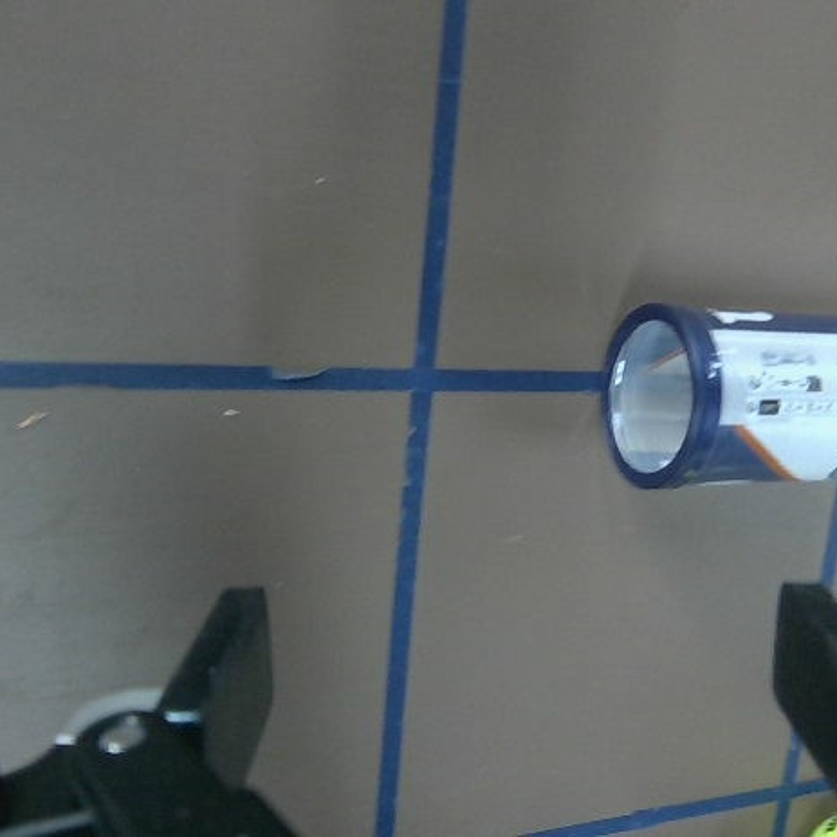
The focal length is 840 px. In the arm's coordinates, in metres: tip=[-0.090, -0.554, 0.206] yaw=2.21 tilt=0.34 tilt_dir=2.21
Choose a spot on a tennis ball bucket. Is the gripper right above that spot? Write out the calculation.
Tennis ball bucket: pixel (720, 395)
Going straight down, the gripper lands at: (335, 401)
Error right in the image ≈ 0.135 m
Error up in the image ≈ 0.006 m
Image right, in the arm's axes = (cos(yaw), sin(yaw)) = (cos(2.21), sin(2.21)) = (-0.597, 0.803)
Image up, in the arm's axes = (-sin(yaw), cos(yaw)) = (-0.803, -0.597)
Move = error right × image right + error up × image up = 0.135 × (-0.597, 0.803) + 0.006 × (-0.803, -0.597) = (-0.085, 0.105) m
Target = tip + move = (-0.090, -0.554) + (-0.085, 0.105) = (-0.175, -0.449) m
Distance to move = √((-0.085)² + 0.105²) = 0.135 m
Lined up (within 0.02 m)? 0.135 ≥ 0.02, so no
